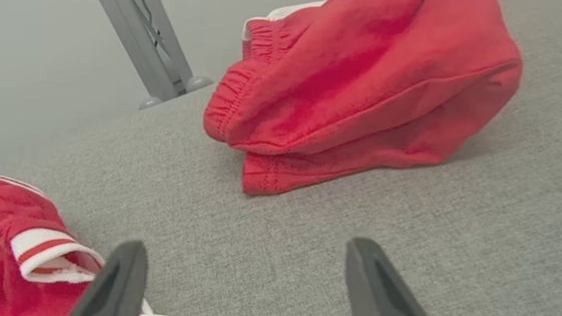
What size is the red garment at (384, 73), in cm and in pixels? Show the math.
Physical size ≈ 12.8 cm
Opposite edges: (219, 139), (504, 26)
Size in pixels = √((504 - 219)² + (139 - 26)²) = 307 px
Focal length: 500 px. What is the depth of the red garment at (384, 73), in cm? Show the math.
Distance from the camera = focal length × physical size / size in pixels = 500 × 12.8 / 307 = 20.8 cm
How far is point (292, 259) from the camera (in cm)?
20.7
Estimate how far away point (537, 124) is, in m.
0.225
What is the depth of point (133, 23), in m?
0.619
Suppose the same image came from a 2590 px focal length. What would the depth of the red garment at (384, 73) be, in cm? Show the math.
Distance from the camera = focal length × physical size / size in pixels = 2590 × 12.8 / 307 = 108.0 cm
